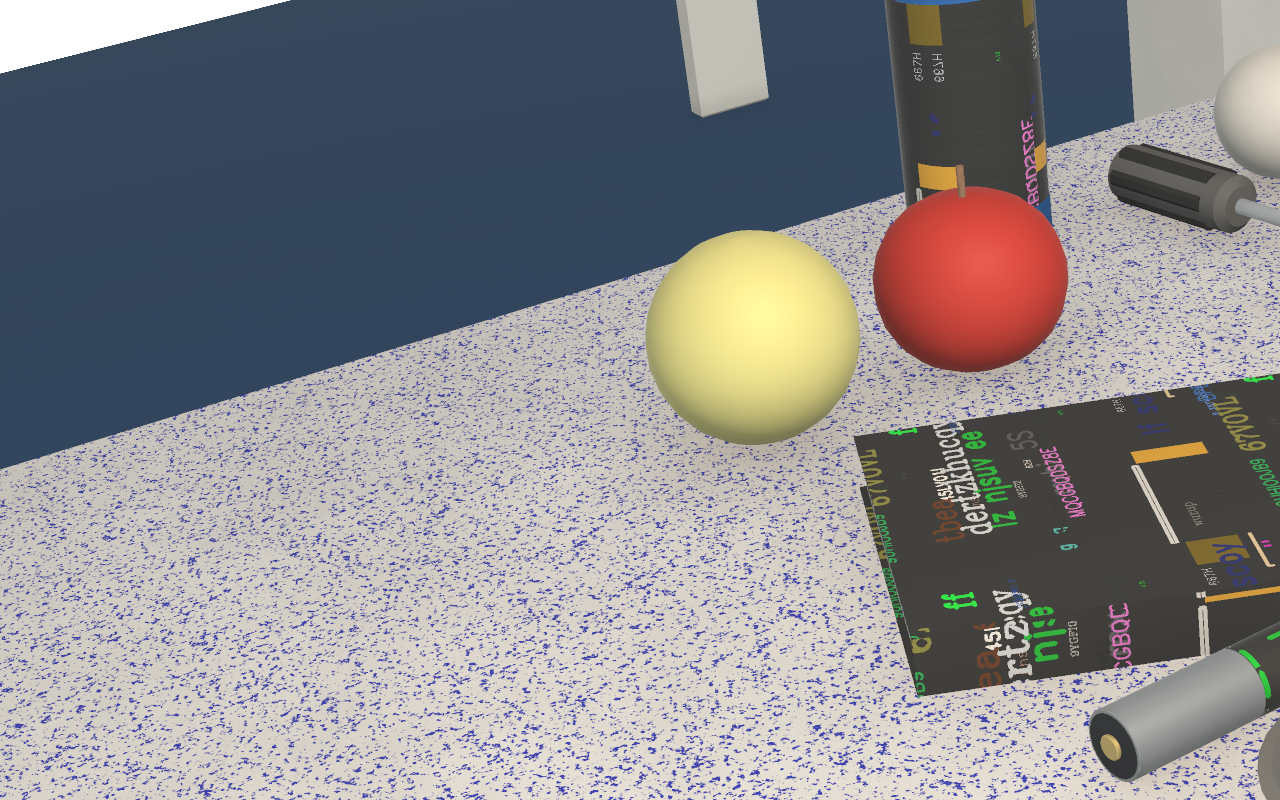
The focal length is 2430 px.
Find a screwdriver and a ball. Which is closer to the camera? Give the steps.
Screwdriver: pixel (1186, 189), depth: about 86.5 cm
Ball: pixel (752, 337), depth: about 72.3 cm
Compare the depths: 72.3 < 86.5
Closer to the camera: ball
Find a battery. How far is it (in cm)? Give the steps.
Pixel: (1189, 707)
Edges: (1179, 671), (1213, 740)
Apparent span = sqrt((1213 - 1179)^2 + (740 - 671)^2) = 77 px
Real span: about 1.8 cm
Depth = focal length * real span / apparent span = 2430 * 1.8 / 77 = 56.8 cm
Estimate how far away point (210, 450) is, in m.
0.82
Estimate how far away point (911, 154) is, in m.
0.87
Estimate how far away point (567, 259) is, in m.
3.54
